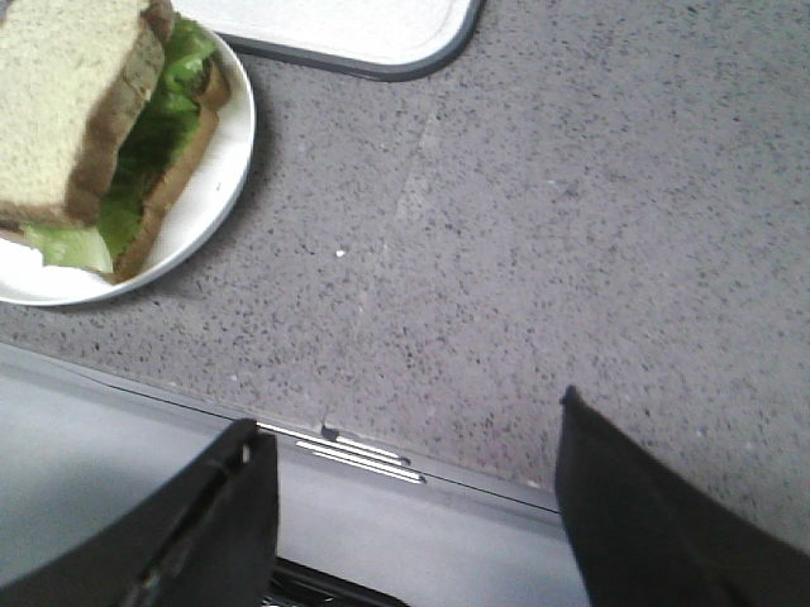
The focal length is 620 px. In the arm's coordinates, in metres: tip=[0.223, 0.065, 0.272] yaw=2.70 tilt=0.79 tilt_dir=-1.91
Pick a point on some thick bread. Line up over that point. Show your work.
Thick bread: pixel (167, 190)
Spot straight below the gripper: (457, 522)
Offset right in the image ≈ -0.139 m
Offset up in the image ≈ 0.160 m
Image right, in the arm's axes = (cos(yaw), sin(yaw)) = (cos(2.70), sin(2.70)) = (-0.904, 0.427)
Image up, in the arm's axes = (-sin(yaw), cos(yaw)) = (-0.427, -0.904)
Move = offset right × image right + offset up × image up = -0.139 × (-0.904, 0.427) + 0.160 × (-0.427, -0.904) = (0.057, -0.204) m
Target = tip + move = (0.223, 0.065) + (0.057, -0.204) = (0.280, -0.139) m
Distance to move = √(0.057² + (-0.204)²) = 0.212 m
Lined up already (within 0.02 m)? 0.212 ≥ 0.02, so no
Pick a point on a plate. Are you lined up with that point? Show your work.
Plate: pixel (29, 283)
Spot straight below the gripper: (457, 522)
Offset right in the image ≈ -0.208 m
Offset up in the image ≈ 0.115 m
Image right, in the arm's axes = (cos(yaw), sin(yaw)) = (cos(2.70), sin(2.70)) = (-0.904, 0.427)
Image up, in the arm's axes = (-sin(yaw), cos(yaw)) = (-0.427, -0.904)
Move = offset right × image right + offset up × image up = -0.208 × (-0.904, 0.427) + 0.115 × (-0.427, -0.904) = (0.139, -0.193) m
Target = tip + move = (0.223, 0.065) + (0.139, -0.193) = (0.362, -0.128) m
Distance to move = √(0.139² + (-0.193)²) = 0.238 m
Lined up (within 0.02 m)? 0.238 ≥ 0.02, so no
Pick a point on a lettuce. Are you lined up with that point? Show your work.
Lettuce: pixel (165, 129)
Spot straight below the gripper: (457, 522)
Offset right in the image ≈ -0.137 m
Offset up in the image ≈ 0.186 m
Image right, in the arm's axes = (cos(yaw), sin(yaw)) = (cos(2.70), sin(2.70)) = (-0.904, 0.427)
Image up, in the arm's axes = (-sin(yaw), cos(yaw)) = (-0.427, -0.904)
Move = offset right × image right + offset up × image up = -0.137 × (-0.904, 0.427) + 0.186 × (-0.427, -0.904) = (0.044, -0.227) m
Target = tip + move = (0.223, 0.065) + (0.044, -0.227) = (0.267, -0.162) m
Distance to move = √(0.044² + (-0.227)²) = 0.231 m
Lined up (within 0.02 m)? 0.231 ≥ 0.02, so no
